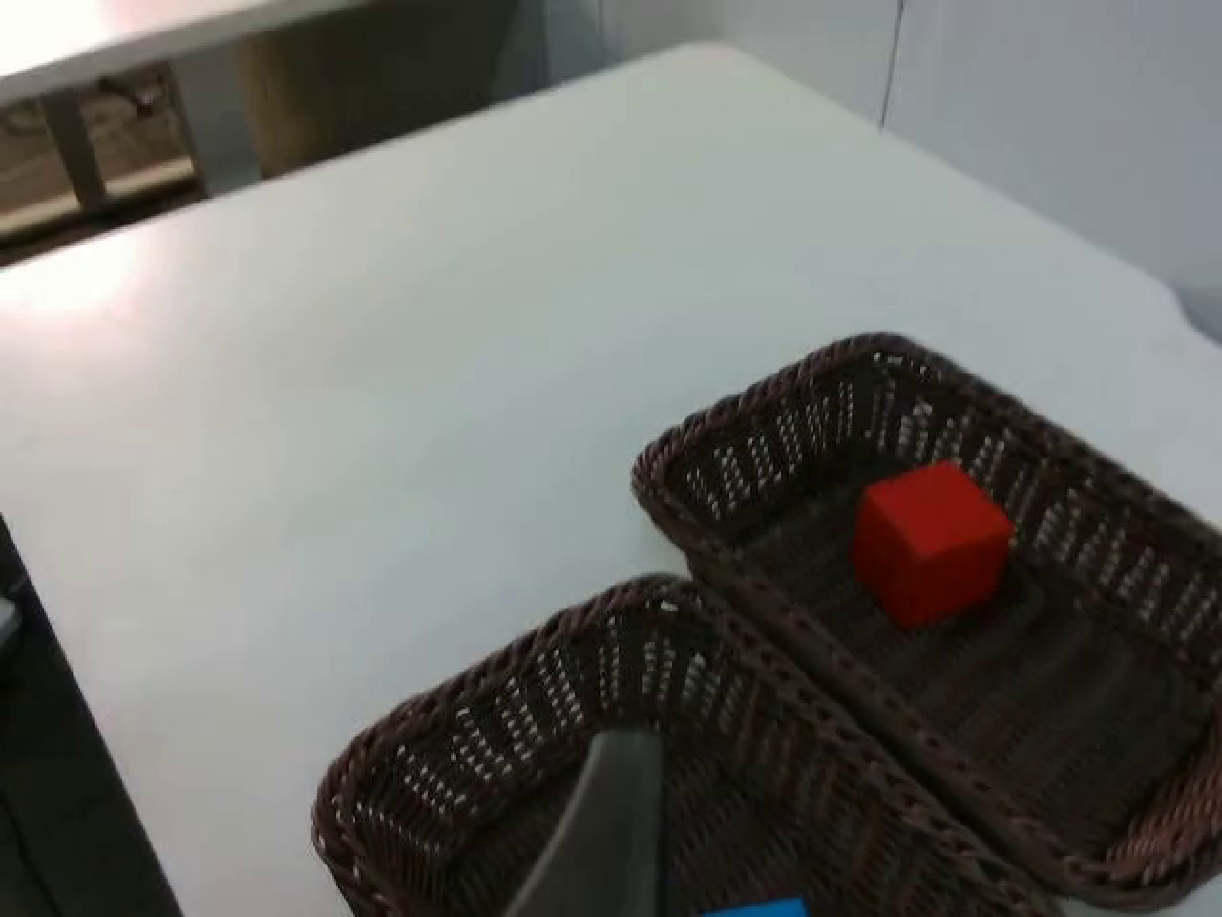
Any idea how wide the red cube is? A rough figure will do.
approximately 72 millimeters
